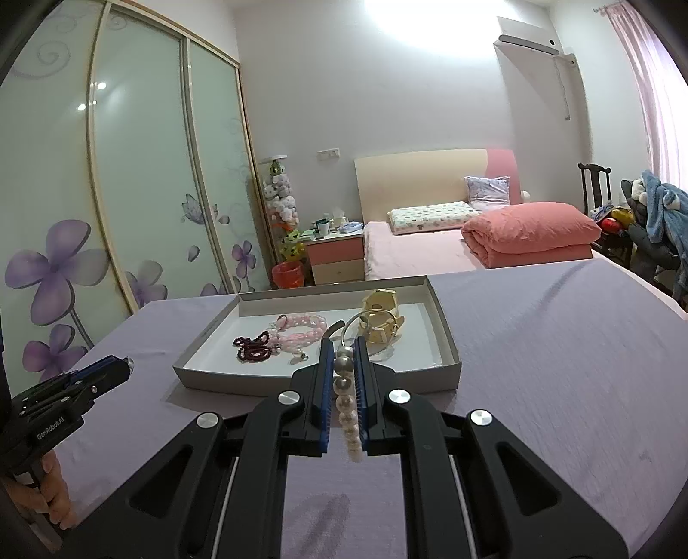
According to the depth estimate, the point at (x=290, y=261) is 2.2 m from the camera.
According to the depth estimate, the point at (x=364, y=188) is 2.1 m from the camera.
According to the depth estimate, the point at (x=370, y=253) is 1.6 m from the camera.
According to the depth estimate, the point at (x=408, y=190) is 2.1 m from the camera.
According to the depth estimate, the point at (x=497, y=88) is 1.7 m from the camera.
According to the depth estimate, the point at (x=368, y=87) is 1.8 m from the camera.
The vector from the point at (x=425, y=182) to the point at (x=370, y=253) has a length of 1.0 m.
